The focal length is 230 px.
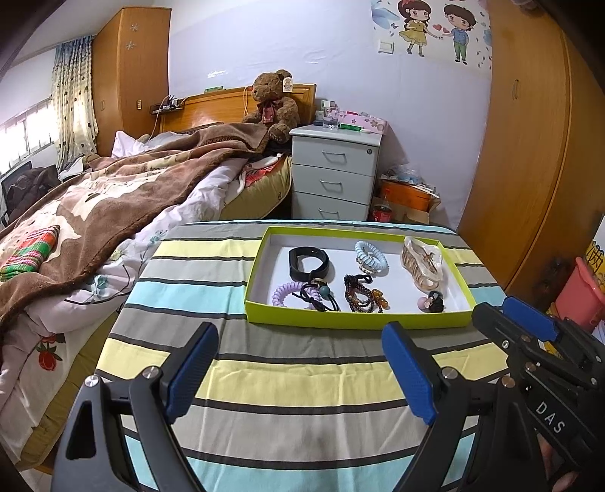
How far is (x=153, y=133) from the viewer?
5.081ft

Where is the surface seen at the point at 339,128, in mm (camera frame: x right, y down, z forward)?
(207, -679, 1044)

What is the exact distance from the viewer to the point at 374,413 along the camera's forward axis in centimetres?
16.7

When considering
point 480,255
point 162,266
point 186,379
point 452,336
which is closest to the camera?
point 186,379

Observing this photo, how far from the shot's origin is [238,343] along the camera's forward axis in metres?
0.220

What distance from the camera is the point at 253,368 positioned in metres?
0.200

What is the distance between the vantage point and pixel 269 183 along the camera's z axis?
95.8cm

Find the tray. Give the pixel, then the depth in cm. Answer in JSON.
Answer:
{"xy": [356, 322], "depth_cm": 22.7}

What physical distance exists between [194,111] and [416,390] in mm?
2041

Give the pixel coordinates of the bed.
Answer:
(114, 197)

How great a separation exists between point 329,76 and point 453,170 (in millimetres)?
939

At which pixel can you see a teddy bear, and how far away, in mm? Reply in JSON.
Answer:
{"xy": [273, 104], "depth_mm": 1010}

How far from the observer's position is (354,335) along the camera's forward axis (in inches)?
9.22

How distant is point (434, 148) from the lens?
108.6 cm

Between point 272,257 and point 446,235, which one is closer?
point 272,257

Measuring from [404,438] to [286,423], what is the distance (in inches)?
4.17

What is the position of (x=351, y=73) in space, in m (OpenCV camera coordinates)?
(0.309, -1.108, 1.025)

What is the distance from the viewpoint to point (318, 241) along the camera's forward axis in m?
0.345

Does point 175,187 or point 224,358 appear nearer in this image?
point 224,358

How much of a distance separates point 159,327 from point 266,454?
0.589ft
